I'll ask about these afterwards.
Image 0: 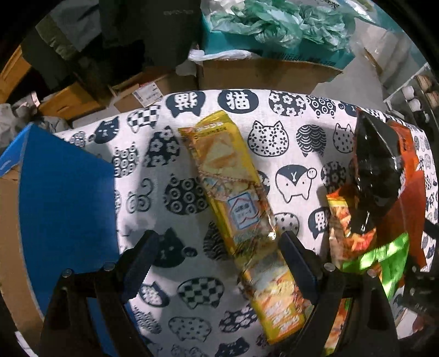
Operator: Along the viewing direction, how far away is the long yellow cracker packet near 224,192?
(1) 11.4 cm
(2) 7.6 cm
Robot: 1
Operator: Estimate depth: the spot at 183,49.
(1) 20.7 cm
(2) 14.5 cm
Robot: 1
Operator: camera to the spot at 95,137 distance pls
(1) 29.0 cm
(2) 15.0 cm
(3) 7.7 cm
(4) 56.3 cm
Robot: 2
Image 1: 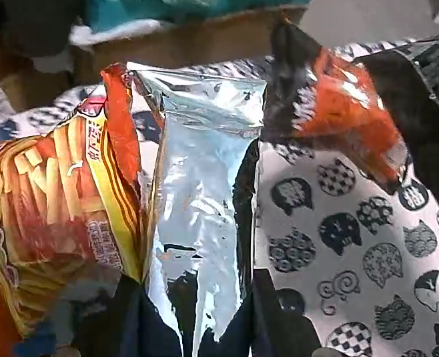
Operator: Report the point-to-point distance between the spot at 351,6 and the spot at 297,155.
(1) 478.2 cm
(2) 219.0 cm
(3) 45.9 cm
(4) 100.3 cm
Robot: 4
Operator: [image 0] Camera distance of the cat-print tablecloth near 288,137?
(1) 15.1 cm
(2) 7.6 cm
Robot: 1
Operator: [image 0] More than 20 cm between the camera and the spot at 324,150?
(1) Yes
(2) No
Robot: 2
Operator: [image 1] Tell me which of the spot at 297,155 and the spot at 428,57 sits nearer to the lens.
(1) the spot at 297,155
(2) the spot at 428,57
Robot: 2
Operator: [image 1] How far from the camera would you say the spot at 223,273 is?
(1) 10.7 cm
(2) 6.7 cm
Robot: 1
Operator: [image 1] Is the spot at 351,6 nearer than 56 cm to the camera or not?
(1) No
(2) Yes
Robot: 1
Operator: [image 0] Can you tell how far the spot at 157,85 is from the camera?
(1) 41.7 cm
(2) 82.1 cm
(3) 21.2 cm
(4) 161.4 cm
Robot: 1
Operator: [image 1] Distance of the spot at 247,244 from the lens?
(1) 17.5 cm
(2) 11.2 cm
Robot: 2
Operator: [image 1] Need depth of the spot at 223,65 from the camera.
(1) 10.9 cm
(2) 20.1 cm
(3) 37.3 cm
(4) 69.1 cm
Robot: 3
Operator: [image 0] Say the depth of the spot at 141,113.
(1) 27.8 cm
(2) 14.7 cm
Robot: 2
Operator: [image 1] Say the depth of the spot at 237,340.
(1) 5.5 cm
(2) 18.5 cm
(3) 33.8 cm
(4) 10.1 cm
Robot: 4
